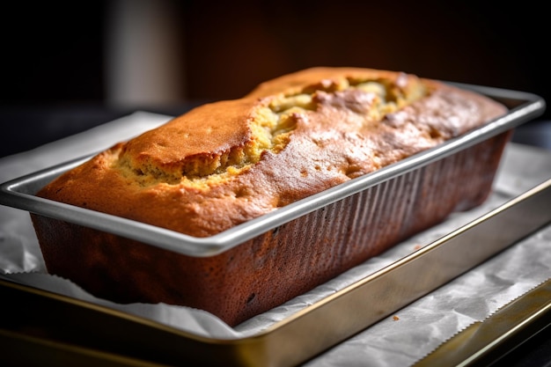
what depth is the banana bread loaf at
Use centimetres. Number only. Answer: 47.7
